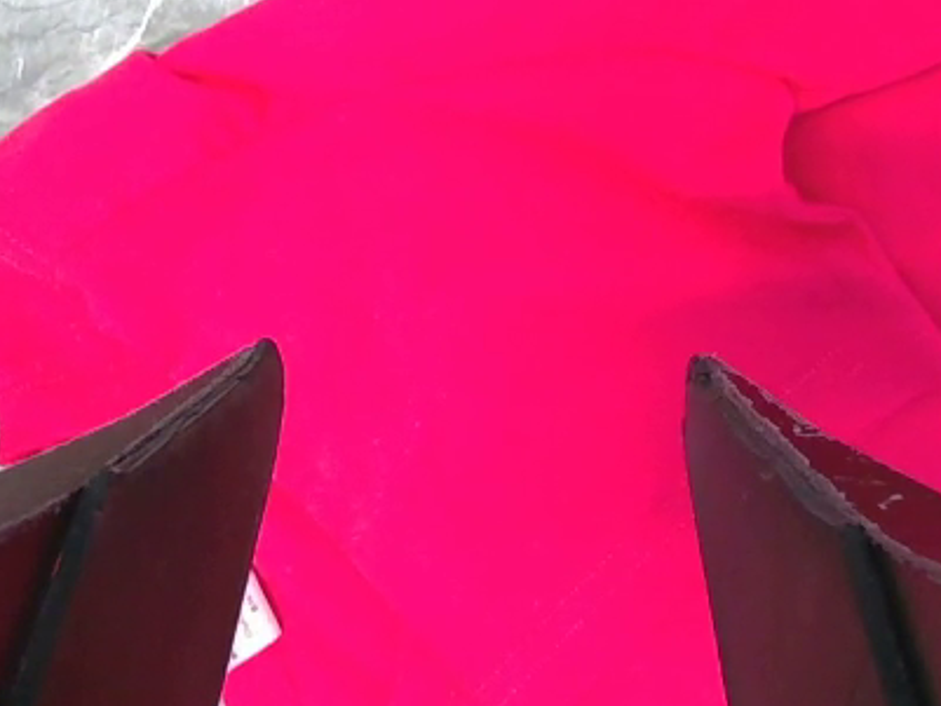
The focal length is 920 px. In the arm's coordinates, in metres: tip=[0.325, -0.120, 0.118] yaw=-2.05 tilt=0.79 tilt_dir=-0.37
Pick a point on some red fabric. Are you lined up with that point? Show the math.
Red fabric: at (845, 80)
Spot straight below the gripper: (538, 294)
Offset right in the image ~ 0.077 m
Offset up in the image ~ 0.057 m
Image right, in the arm's axes = (cos(yaw), sin(yaw)) = (cos(-2.05), sin(-2.05)) = (-0.461, -0.887)
Image up, in the arm's axes = (-sin(yaw), cos(yaw)) = (0.887, -0.461)
Move = offset right * image right + offset up * image up = 0.077 * (-0.461, -0.887) + 0.057 * (0.887, -0.461) = (0.015, -0.095) m
Goal = tip + move = (0.325, -0.120) + (0.015, -0.095) = (0.340, -0.215) m
Distance to move = sqrt(0.015**2 + (-0.095)**2) = 0.096 m
Lined up (within 0.02 m)? 0.096 >= 0.02, so no
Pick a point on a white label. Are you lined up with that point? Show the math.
White label: at (256, 632)
Spot straight below the gripper: (538, 294)
Offset right in the image ~ -0.082 m
Offset up in the image ~ -0.103 m
Image right, in the arm's axes = (cos(yaw), sin(yaw)) = (cos(-2.05), sin(-2.05)) = (-0.461, -0.887)
Image up, in the arm's axes = (-sin(yaw), cos(yaw)) = (0.887, -0.461)
Move = offset right * image right + offset up * image up = -0.082 * (-0.461, -0.887) + (-0.103) * (0.887, -0.461) = (-0.054, 0.120) m
Goal = tip + move = (0.325, -0.120) + (-0.054, 0.120) = (0.271, 0.000) m
Distance to move = sqrt((-0.054)**2 + 0.120**2) = 0.132 m
Lined up (within 0.02 m)? 0.132 >= 0.02, so no
